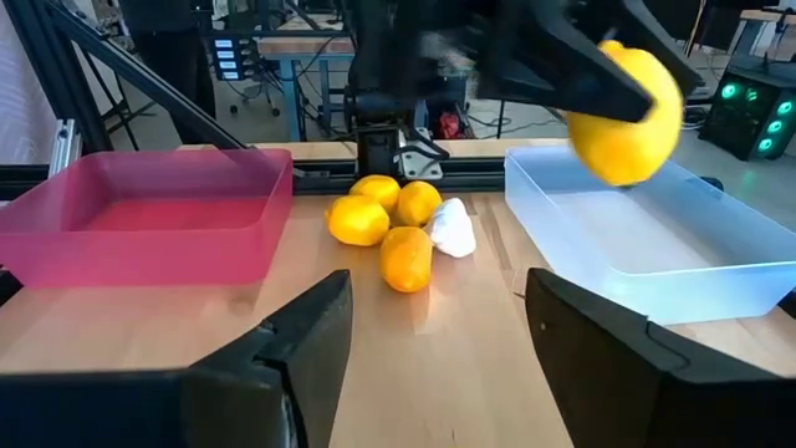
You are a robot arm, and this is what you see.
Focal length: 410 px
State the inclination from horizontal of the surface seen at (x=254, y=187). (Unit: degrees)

85

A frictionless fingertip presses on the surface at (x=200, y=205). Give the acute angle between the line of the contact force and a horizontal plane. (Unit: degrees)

87

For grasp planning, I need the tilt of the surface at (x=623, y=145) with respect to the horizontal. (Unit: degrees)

88

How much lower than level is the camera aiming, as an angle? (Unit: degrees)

33

